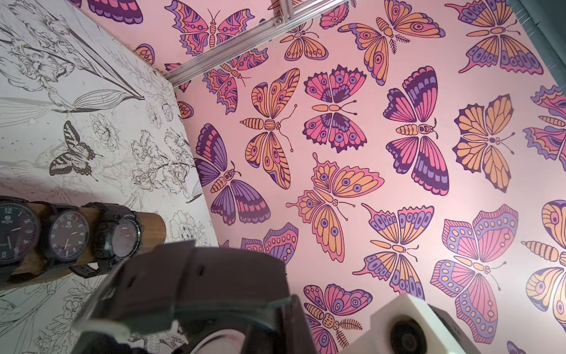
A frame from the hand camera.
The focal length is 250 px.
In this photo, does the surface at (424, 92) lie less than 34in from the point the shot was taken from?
Yes
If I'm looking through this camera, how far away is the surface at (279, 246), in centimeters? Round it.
68
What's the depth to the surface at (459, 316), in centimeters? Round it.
61
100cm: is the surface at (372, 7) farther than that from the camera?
No
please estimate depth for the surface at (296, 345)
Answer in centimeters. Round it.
7
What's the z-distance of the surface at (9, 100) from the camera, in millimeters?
286
